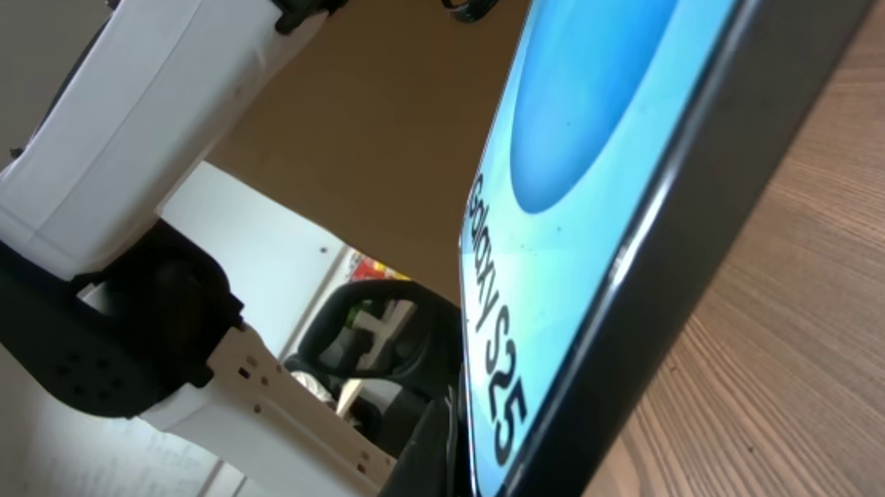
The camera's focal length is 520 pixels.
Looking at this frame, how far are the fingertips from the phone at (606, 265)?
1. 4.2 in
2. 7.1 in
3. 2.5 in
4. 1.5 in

3

